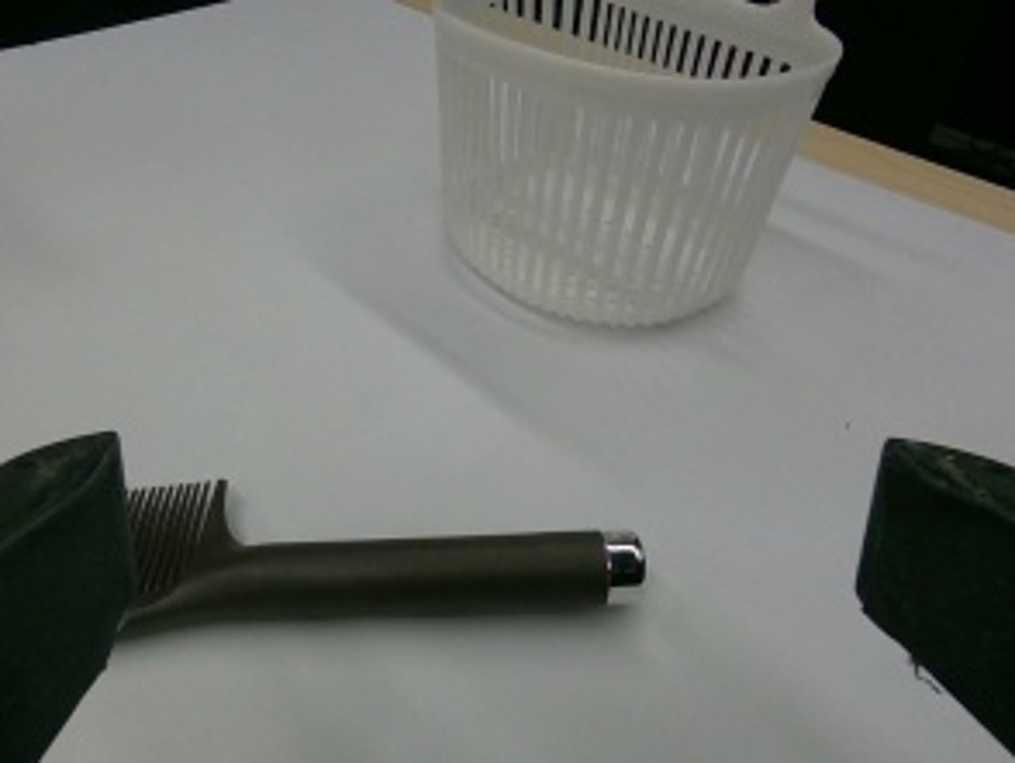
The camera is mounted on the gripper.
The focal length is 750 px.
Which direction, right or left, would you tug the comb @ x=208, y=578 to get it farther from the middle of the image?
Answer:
left
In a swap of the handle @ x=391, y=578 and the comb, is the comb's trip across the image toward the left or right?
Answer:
right
